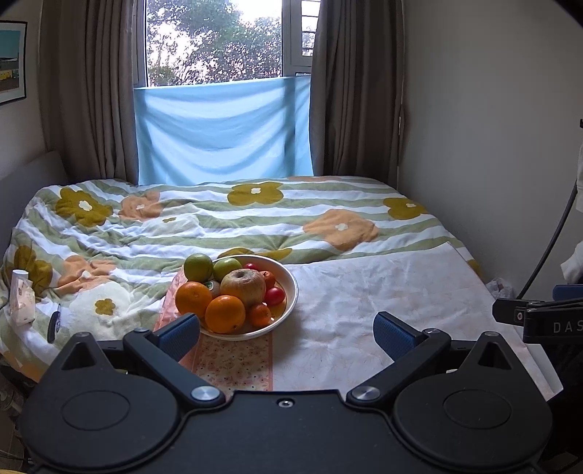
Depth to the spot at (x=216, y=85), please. 54.0 inches from the camera.
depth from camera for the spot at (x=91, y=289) I'd estimate 27.8 inches.
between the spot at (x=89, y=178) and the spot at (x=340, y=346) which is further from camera The spot at (x=89, y=178).
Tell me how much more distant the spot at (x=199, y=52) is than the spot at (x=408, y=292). 30.1 inches more distance.
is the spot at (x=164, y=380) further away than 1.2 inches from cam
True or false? true
